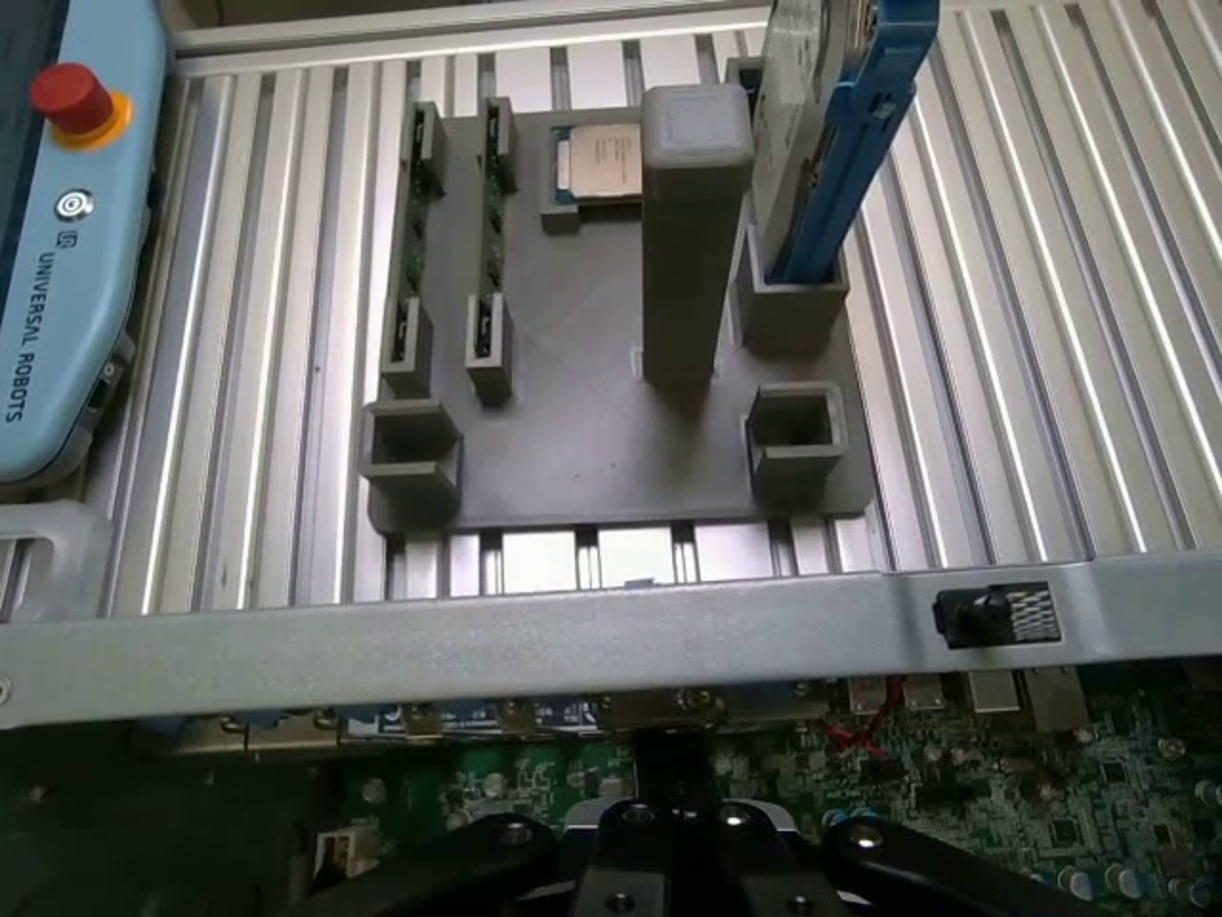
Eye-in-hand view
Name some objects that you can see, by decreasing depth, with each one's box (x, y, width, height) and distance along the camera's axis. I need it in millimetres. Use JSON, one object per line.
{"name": "computer processor chip", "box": [558, 122, 84, 79], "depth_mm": 357}
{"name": "green circuit board", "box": [344, 669, 878, 246], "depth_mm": 245}

